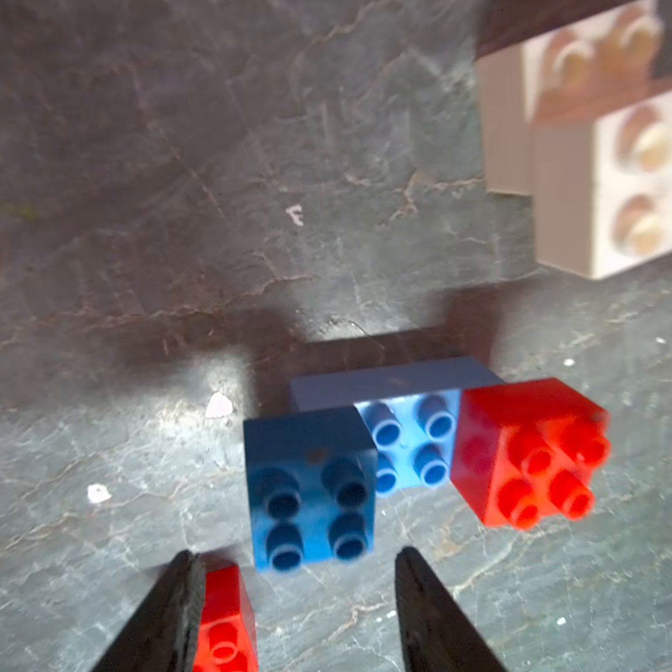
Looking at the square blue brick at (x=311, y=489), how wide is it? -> That'd be about 1.2 in.
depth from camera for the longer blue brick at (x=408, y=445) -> Around 4.7 in.
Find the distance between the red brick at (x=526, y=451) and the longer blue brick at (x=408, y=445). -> roughly 1.2 in
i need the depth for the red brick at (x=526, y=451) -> Roughly 3.9 in from the viewpoint.
